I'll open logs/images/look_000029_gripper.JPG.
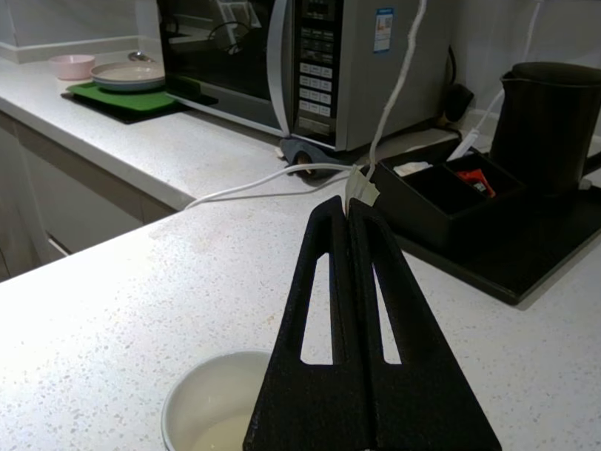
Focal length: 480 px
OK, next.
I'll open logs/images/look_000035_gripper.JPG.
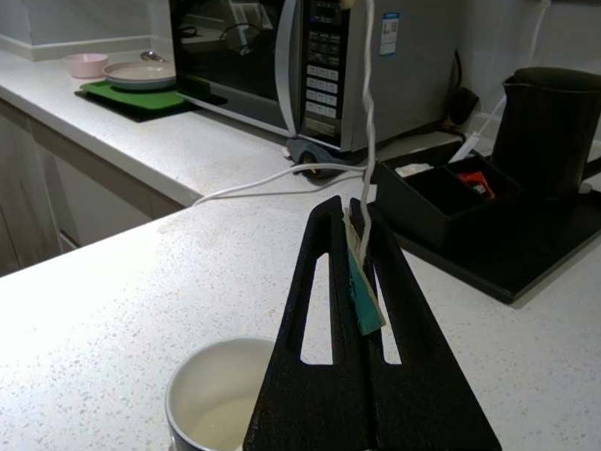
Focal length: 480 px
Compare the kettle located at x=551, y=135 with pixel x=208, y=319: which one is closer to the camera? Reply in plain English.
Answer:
Of the kettle located at x=551, y=135 and pixel x=208, y=319, the lower depth value goes to pixel x=208, y=319.
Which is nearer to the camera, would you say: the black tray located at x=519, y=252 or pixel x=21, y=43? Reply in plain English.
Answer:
In the depth comparison of the black tray located at x=519, y=252 and pixel x=21, y=43, the closer one is the black tray located at x=519, y=252.
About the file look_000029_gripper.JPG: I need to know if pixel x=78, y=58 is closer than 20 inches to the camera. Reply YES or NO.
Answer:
NO
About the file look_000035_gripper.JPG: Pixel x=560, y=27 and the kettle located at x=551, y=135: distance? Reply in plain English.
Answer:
Straight-line distance, pixel x=560, y=27 to the kettle located at x=551, y=135: 12.2 inches.
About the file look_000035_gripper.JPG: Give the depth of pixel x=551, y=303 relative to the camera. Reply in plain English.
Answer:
Pixel x=551, y=303 sits 20.2 inches from the camera.
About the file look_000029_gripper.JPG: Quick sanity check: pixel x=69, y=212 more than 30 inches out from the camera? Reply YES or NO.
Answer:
YES
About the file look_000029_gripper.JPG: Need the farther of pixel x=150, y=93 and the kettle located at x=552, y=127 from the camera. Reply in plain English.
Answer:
Of pixel x=150, y=93 and the kettle located at x=552, y=127, the one farther from the camera is pixel x=150, y=93.
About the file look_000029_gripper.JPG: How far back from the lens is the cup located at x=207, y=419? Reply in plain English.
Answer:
The cup located at x=207, y=419 sits 11.2 inches from the camera.
